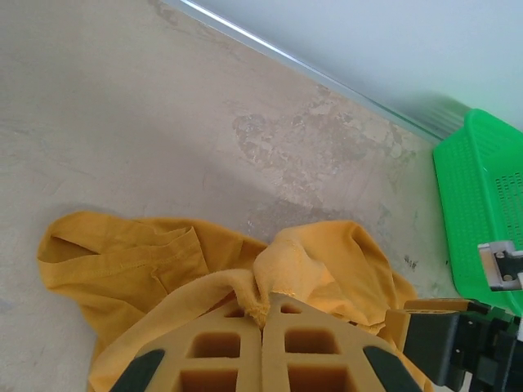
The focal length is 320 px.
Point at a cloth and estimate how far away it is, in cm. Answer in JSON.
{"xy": [140, 277], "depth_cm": 30.2}
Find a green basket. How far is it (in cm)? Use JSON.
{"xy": [478, 162], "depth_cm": 53.3}
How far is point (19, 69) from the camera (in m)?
0.320
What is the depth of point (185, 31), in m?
0.438
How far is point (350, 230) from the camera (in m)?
0.424
